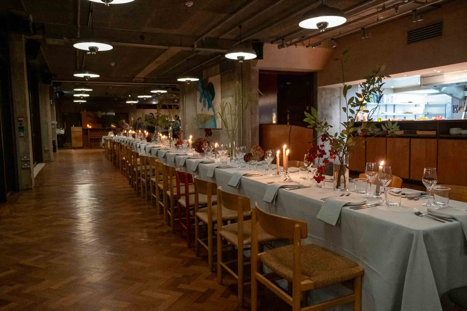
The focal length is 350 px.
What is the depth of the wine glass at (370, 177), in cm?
236.6
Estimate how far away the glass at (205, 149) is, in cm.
507.5
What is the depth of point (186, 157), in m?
5.009
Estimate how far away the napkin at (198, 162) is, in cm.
443.7
